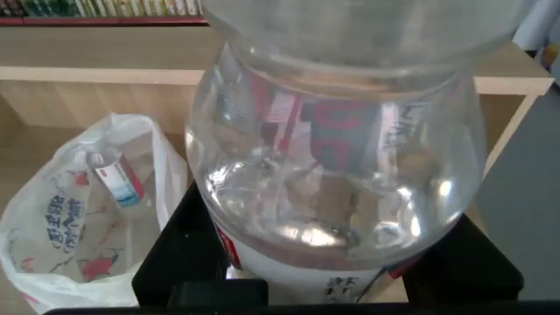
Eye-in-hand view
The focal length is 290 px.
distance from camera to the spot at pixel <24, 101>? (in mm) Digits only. 749
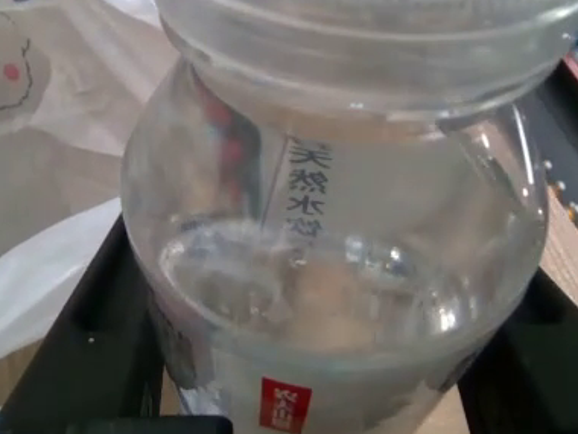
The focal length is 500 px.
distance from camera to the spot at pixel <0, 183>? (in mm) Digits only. 284
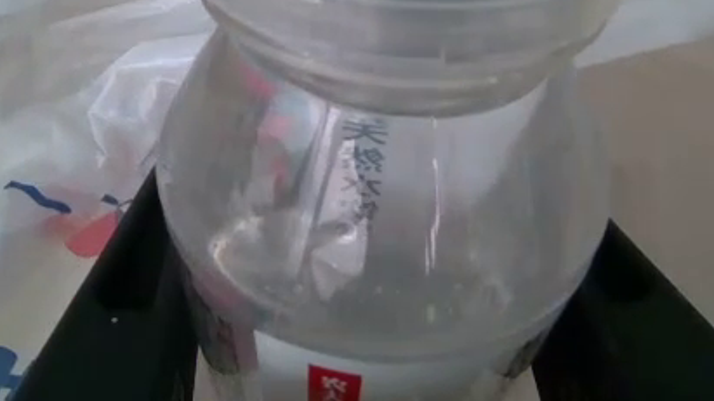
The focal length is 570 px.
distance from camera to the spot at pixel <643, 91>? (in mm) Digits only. 292
